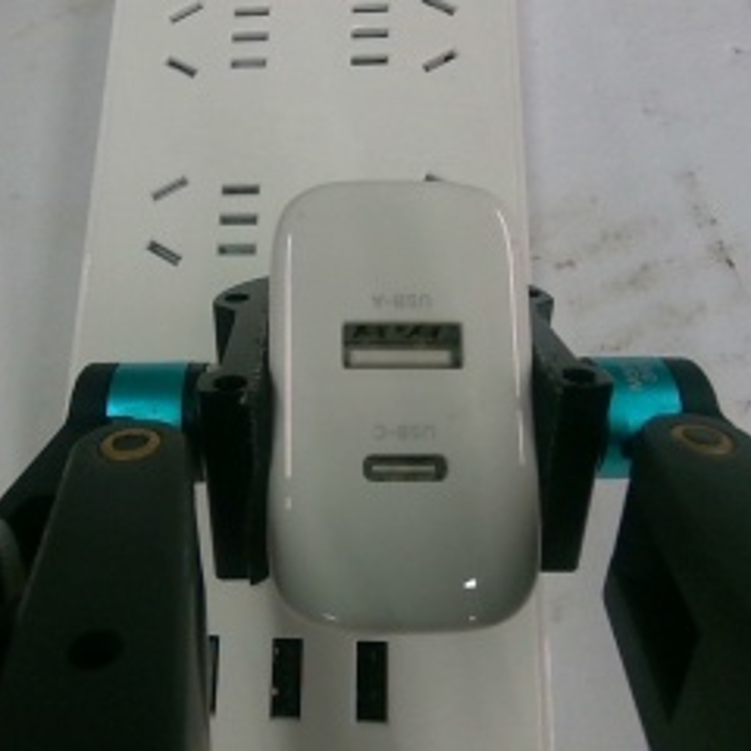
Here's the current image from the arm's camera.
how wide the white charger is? 3.2 centimetres
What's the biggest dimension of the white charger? 5.9 centimetres
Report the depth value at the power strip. 13.9 centimetres
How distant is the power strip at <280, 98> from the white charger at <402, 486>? 9.1 centimetres
